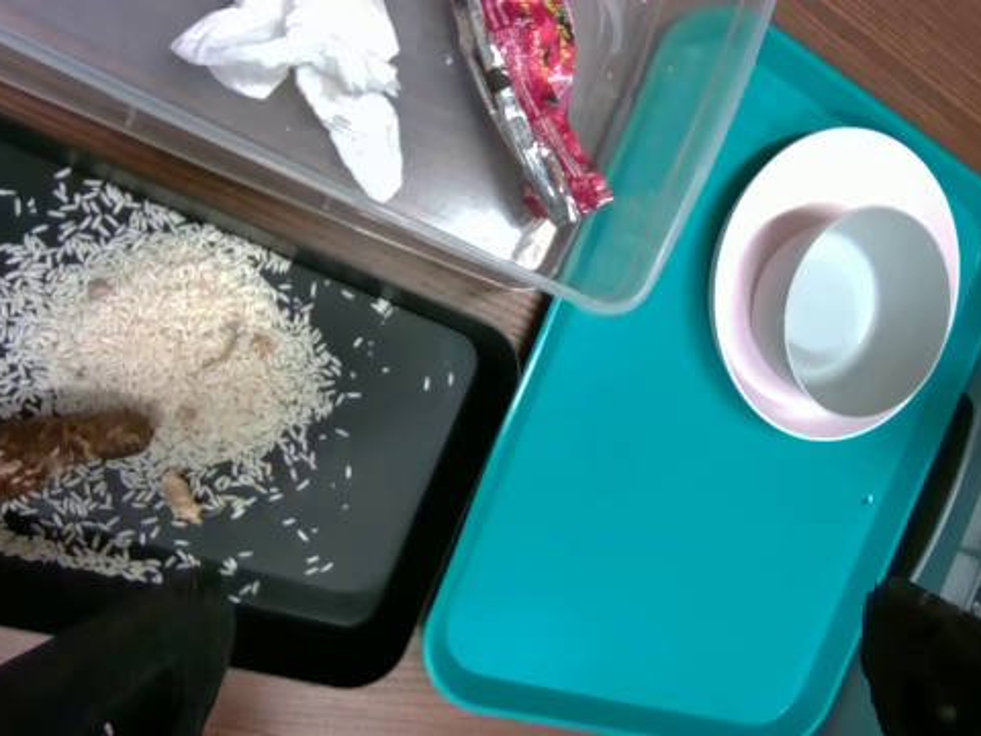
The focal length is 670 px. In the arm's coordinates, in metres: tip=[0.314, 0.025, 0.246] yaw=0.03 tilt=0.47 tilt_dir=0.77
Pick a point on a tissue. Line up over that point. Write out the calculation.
Tissue: at (323, 39)
Where the gripper would land: (369, 368)
Gap right in the picture ≈ -0.018 m
Gap up in the picture ≈ 0.137 m
Picture right, in the arm's axes = (cos(yaw), sin(yaw)) = (cos(0.03), sin(0.03)) = (1.000, 0.030)
Picture up, in the arm's axes = (-sin(yaw), cos(yaw)) = (-0.030, 1.000)
Move = gap right * picture right + gap up * picture up = -0.018 * (1.000, 0.030) + 0.137 * (-0.030, 1.000) = (-0.022, 0.136) m
Goal = tip + move = (0.314, 0.025) + (-0.022, 0.136) = (0.292, 0.161) m
Length of the move = sqrt((-0.022)^2 + 0.136^2) = 0.138 m
Lined up to begin with (within 0.02 m)? 0.138 >= 0.02, so no
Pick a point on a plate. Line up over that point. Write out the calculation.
Plate: at (845, 170)
Where the gripper would land: (369, 368)
Gap right in the picture ≈ 0.279 m
Gap up in the picture ≈ 0.110 m
Picture right, in the arm's axes = (cos(yaw), sin(yaw)) = (cos(0.03), sin(0.03)) = (1.000, 0.030)
Picture up, in the arm's axes = (-sin(yaw), cos(yaw)) = (-0.030, 1.000)
Move = gap right * picture right + gap up * picture up = 0.279 * (1.000, 0.030) + 0.110 * (-0.030, 1.000) = (0.276, 0.118) m
Goal = tip + move = (0.314, 0.025) + (0.276, 0.118) = (0.590, 0.143) m
Length of the move = sqrt(0.276^2 + 0.118^2) = 0.300 m
Lined up to begin with (within 0.02 m)? 0.300 >= 0.02, so no
